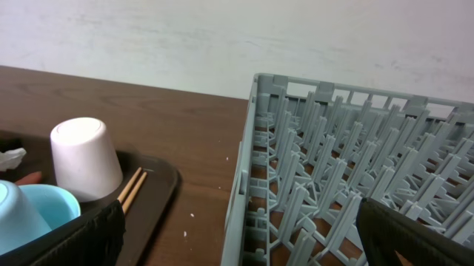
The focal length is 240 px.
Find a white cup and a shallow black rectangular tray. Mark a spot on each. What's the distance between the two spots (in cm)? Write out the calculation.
White cup: pixel (87, 172), depth ≈ 27.4 cm
Shallow black rectangular tray: pixel (145, 210), depth ≈ 28.9 cm
Gap across the image ≈ 7.8 cm
Depth gap = 28.9 − 27.4 = 1.5 cm
Total distance = √(gap across the image² + depth gap²) = √(7.8² + 1.5²) = 7.9 cm
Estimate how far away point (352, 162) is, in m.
0.417
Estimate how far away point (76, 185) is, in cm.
28.0
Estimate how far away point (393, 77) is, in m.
0.551
